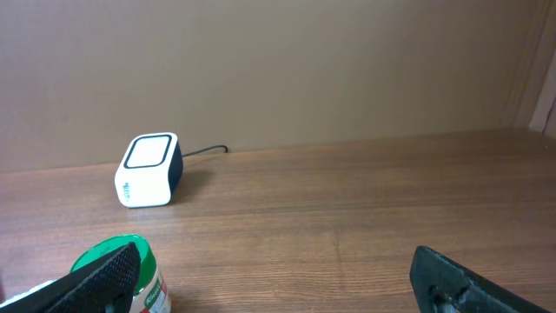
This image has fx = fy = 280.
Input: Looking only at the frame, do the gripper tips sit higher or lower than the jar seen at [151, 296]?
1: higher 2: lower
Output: 1
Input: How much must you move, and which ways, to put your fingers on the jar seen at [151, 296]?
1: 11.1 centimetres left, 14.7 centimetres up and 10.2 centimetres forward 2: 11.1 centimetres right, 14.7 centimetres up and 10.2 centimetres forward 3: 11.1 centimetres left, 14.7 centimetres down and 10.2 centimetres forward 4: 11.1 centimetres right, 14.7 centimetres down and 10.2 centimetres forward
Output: 3
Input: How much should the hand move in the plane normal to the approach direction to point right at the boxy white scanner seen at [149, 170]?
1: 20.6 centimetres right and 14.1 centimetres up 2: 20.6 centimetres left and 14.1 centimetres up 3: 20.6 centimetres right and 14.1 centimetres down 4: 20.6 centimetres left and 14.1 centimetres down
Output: 4
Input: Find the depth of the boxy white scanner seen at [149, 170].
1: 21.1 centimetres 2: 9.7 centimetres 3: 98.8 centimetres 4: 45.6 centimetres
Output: 4
